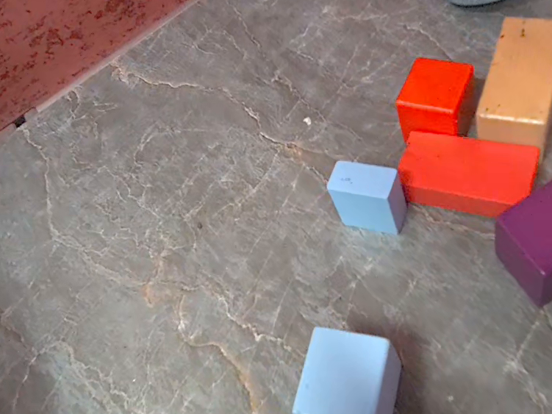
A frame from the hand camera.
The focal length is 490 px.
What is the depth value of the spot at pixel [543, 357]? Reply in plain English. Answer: The spot at pixel [543, 357] is at a depth of 0.173 meters.
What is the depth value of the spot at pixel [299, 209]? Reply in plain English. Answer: The spot at pixel [299, 209] is at a depth of 0.252 meters.
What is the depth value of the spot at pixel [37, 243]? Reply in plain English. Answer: The spot at pixel [37, 243] is at a depth of 0.308 meters.
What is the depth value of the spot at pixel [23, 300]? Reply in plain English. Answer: The spot at pixel [23, 300] is at a depth of 0.289 meters.
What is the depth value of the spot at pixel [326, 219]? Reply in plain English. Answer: The spot at pixel [326, 219] is at a depth of 0.242 meters.
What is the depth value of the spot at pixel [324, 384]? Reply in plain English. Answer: The spot at pixel [324, 384] is at a depth of 0.172 meters.
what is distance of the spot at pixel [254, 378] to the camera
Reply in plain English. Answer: The distance between the lens and the spot at pixel [254, 378] is 0.215 meters.
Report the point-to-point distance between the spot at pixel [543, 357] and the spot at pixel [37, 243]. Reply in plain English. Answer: Going straight from the spot at pixel [543, 357] to the spot at pixel [37, 243] covers 0.271 meters.
